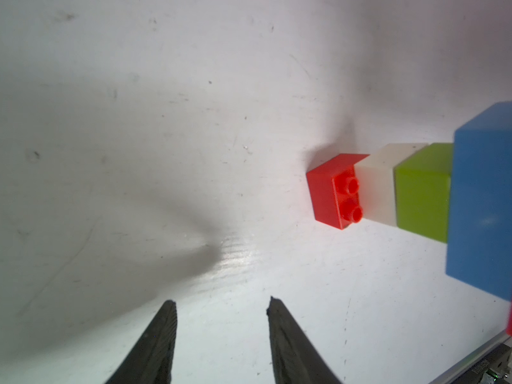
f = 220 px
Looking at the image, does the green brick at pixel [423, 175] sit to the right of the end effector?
Yes
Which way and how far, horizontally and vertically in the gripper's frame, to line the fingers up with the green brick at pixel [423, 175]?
Right 8.0 centimeters and up 5.4 centimeters
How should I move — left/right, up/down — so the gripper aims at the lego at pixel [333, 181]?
Right 5.6 centimeters and up 4.1 centimeters
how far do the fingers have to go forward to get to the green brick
1.8 centimeters
